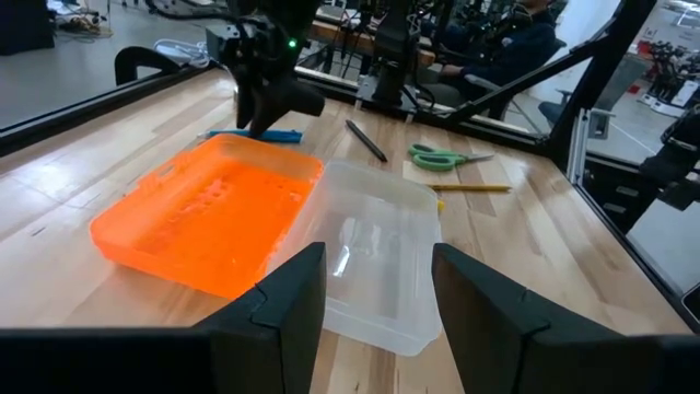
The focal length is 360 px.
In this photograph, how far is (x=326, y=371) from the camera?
0.785 ft

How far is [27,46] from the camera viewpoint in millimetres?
3115

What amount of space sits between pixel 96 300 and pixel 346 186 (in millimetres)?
274

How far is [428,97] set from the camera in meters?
0.800

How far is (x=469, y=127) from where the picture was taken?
730 mm

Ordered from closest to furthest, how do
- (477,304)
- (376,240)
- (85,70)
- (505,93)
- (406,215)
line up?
(477,304)
(376,240)
(406,215)
(505,93)
(85,70)

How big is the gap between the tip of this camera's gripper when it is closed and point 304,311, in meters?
0.038

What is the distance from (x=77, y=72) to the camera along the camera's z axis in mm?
2915

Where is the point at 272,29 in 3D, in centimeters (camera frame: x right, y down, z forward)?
(-9.1, -19.6, 40.2)

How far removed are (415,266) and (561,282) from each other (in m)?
0.170

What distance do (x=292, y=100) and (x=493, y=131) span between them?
1.581ft

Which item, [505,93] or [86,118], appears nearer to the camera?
[86,118]

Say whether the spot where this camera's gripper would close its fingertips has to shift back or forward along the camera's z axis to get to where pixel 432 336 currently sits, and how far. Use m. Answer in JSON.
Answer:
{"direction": "forward", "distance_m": 0.136}

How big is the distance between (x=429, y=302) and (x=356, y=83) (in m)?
0.600

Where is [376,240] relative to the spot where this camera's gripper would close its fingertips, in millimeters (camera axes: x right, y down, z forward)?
(15, 23, 264)

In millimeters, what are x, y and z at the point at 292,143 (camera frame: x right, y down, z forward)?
(-89, -83, 524)

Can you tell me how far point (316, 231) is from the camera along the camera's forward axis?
0.363m

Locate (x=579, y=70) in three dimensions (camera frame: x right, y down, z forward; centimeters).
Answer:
(44.4, -25.4, 68.7)

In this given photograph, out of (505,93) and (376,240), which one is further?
(505,93)

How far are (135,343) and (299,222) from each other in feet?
0.954

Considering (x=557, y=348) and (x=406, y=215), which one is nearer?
(x=557, y=348)

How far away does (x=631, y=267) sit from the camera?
441 millimetres

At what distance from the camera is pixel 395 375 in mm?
248

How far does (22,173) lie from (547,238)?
588 millimetres

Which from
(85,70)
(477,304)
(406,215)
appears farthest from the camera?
(85,70)

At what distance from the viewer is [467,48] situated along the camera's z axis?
184.2 centimetres

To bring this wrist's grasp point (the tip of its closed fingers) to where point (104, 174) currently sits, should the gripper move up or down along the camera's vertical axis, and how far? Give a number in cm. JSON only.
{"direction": "up", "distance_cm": 4.6}
